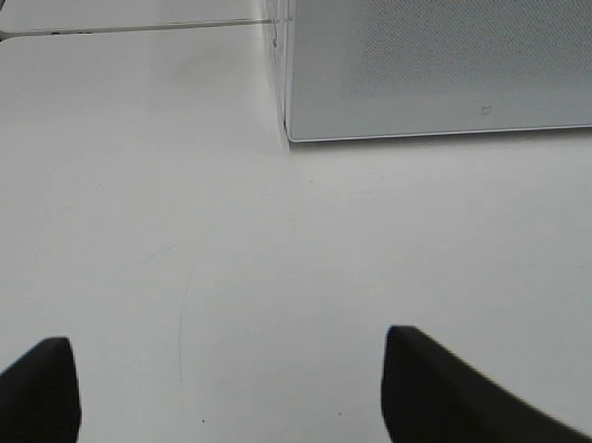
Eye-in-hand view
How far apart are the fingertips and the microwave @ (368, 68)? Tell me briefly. The microwave @ (368, 68) lies roughly 39.8 centimeters from the fingertips.
